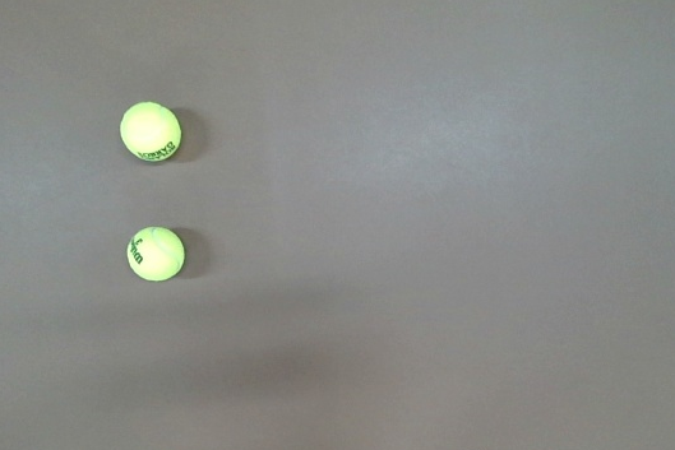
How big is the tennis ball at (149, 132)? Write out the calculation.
Real size ≈ 6.6 cm
Endpoints: (131, 151), (170, 111)
Apparent size = √((170 - 131)² + (151 - 111)²) = 56 px
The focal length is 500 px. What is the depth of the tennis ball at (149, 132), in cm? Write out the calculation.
Distance = focal length × real size / apparent size = 500 × 6.6 / 56 = 58.9 cm
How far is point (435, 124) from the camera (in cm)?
62.2
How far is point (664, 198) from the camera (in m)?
0.633
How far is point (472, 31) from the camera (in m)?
0.603
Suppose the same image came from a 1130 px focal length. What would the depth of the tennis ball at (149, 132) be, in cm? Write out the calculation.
Distance = focal length × real size / apparent size = 1130 × 6.6 / 56 = 133.2 cm
